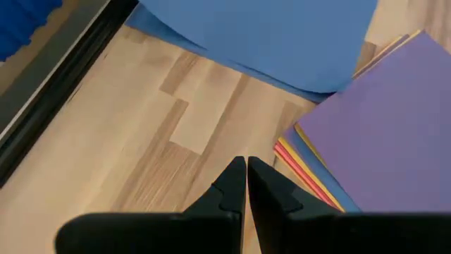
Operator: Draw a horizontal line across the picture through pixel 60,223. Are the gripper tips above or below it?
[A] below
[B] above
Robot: [B]
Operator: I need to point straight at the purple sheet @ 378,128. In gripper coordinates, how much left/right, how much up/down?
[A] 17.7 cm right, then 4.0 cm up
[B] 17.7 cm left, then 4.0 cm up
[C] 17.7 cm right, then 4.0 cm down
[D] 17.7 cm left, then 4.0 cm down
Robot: [C]
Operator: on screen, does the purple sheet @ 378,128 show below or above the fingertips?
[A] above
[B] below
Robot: [A]
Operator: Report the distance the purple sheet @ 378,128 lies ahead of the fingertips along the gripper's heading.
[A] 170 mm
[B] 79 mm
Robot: [A]
